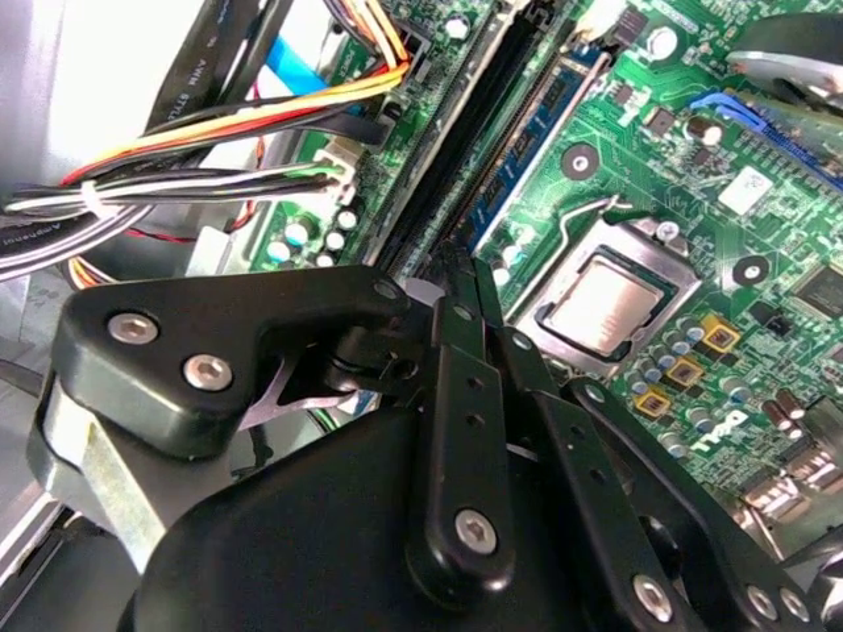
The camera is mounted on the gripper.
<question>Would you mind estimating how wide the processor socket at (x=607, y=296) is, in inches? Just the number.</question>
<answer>2.2</answer>
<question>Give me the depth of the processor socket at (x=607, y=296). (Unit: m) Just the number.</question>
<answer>0.185</answer>
